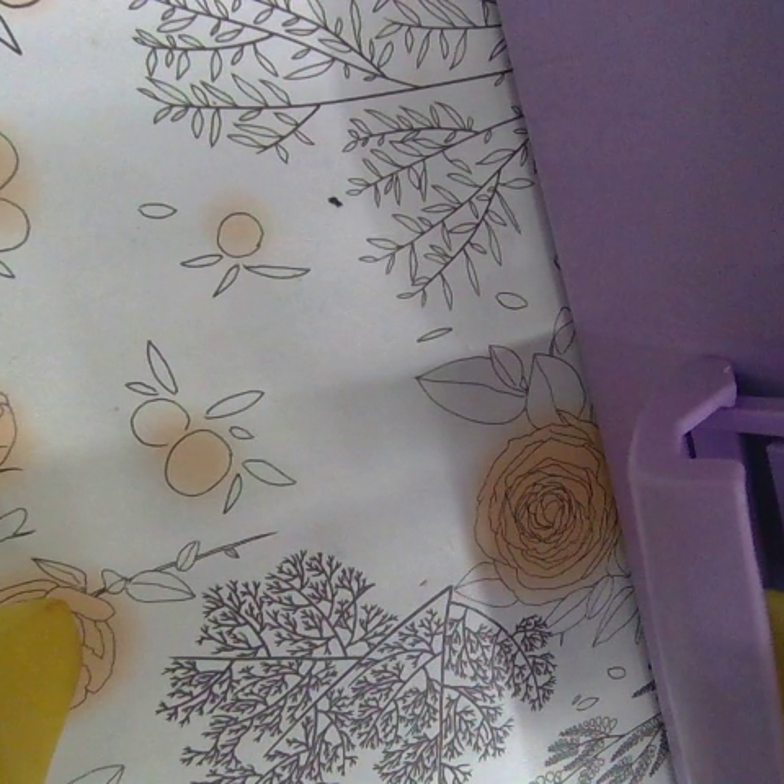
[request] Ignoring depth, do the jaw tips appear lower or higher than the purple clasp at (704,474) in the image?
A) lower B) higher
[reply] A)
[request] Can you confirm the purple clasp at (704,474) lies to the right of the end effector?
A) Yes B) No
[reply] A)
